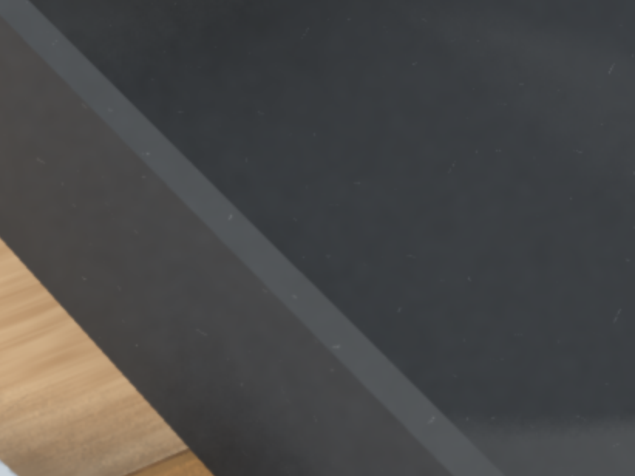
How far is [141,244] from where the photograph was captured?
1.208 ft

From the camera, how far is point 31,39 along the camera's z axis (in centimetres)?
36.6

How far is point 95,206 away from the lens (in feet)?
1.237

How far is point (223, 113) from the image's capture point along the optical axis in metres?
0.456

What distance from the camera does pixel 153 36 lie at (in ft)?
1.540

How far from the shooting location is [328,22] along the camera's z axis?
0.478m

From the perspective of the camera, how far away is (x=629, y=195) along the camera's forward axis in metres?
0.452
